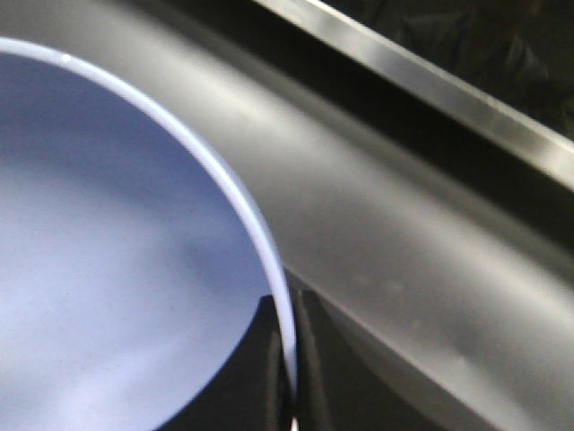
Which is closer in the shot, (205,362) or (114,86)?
(114,86)

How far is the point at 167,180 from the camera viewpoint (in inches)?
5.13

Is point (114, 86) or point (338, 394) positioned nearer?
point (338, 394)

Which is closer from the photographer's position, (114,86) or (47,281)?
(114,86)

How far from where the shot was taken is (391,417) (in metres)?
0.06

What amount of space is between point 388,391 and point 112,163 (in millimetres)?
101

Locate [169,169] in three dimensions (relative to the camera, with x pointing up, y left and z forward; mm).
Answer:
(11, 35, 128)

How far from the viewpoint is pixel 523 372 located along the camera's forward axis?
0.22 meters

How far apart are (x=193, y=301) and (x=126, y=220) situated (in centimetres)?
3.3

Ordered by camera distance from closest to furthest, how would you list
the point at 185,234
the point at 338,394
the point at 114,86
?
the point at 338,394 → the point at 114,86 → the point at 185,234

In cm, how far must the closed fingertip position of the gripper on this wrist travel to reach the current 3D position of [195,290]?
3.8

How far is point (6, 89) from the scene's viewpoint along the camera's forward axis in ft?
0.38

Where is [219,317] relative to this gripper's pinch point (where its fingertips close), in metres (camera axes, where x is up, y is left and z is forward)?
(-0.003, 0.023, 0.020)

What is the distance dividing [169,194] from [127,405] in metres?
0.07

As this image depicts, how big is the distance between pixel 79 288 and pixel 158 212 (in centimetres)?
3.7

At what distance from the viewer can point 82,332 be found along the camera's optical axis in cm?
14.3

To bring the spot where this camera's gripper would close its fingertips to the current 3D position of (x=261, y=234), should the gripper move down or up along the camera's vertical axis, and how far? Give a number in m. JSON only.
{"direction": "up", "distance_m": 0.025}

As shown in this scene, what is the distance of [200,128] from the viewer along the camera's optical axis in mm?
259

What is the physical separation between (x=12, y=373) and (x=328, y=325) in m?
0.11

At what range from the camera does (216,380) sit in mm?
75

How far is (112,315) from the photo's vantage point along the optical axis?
0.469 ft

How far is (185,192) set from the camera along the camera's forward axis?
5.12 inches

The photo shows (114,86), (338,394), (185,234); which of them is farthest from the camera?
(185,234)

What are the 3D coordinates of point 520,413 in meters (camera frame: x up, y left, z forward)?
(-0.101, -0.112, 0.216)

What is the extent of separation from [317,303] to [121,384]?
0.08m

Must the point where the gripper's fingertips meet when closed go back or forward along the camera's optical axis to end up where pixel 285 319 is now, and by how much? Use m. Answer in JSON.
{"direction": "back", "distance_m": 0.021}

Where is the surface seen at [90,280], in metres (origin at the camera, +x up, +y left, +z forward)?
(-0.024, 0.065, 0.143)
